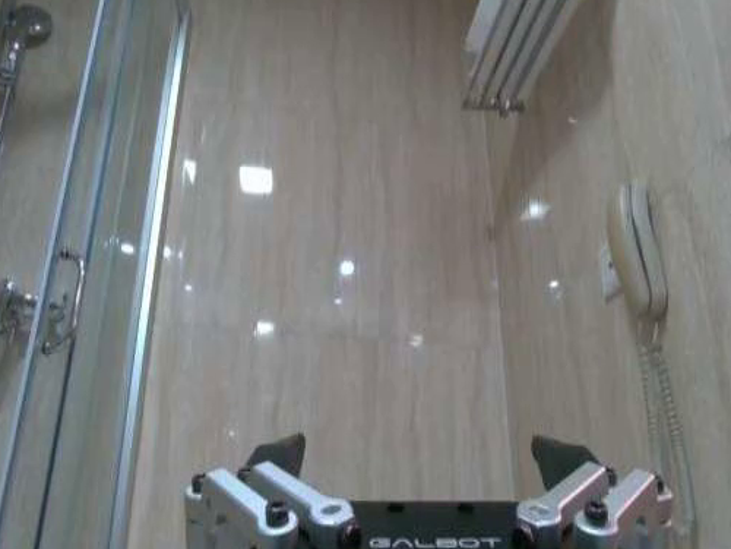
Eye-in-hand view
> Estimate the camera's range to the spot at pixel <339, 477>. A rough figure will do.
Around 1.4 m
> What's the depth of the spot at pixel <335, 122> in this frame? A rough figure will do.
Around 1.7 m
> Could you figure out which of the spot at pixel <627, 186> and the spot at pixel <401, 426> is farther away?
The spot at pixel <401, 426>
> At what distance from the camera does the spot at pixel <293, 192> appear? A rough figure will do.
Around 1.6 m
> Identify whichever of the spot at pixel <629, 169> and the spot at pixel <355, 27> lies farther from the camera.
The spot at pixel <355, 27>
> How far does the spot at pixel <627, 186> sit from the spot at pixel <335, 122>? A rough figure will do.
Around 1.0 m
